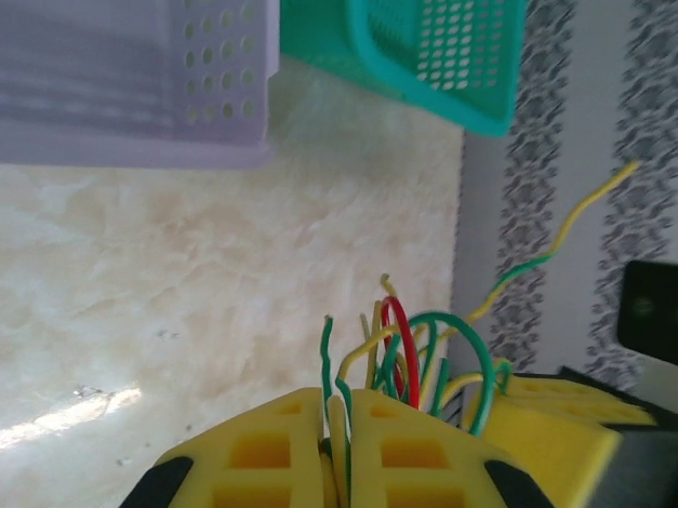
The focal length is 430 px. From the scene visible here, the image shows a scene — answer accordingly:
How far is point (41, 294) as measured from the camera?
20.7 centimetres

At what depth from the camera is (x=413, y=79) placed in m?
0.260

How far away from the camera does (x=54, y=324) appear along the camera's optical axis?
213mm

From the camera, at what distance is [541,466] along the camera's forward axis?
132mm

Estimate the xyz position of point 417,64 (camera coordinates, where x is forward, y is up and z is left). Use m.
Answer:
(0.434, 0.193, -0.080)

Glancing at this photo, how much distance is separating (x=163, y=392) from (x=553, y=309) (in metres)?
0.536

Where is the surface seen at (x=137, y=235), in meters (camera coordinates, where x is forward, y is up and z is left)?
(0.242, 0.011, 0.116)

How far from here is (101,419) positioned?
0.779 feet

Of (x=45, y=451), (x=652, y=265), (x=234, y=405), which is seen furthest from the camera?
(x=234, y=405)

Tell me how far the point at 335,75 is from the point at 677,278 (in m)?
0.282

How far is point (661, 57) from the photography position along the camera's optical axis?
50.7 cm

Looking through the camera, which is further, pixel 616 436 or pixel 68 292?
pixel 68 292

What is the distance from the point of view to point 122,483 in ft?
0.827

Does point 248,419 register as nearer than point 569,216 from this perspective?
Yes

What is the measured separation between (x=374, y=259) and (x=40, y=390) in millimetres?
306

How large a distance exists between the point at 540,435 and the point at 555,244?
51.6cm

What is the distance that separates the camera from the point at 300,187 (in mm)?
343

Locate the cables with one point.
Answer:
(412, 357)
